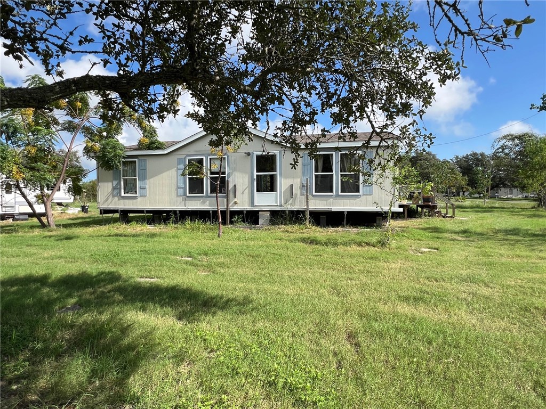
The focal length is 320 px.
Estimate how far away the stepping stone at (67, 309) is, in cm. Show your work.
Endpoints: (57, 313), (80, 306)
Physical span ≈ 26.0 cm
Span in pixels = √((80 − 57)² + (313 − 306)²) = 24 px
Distance = focal length × physical span / span in pixels = 320 × 26.0 / 24 = 346.7 cm
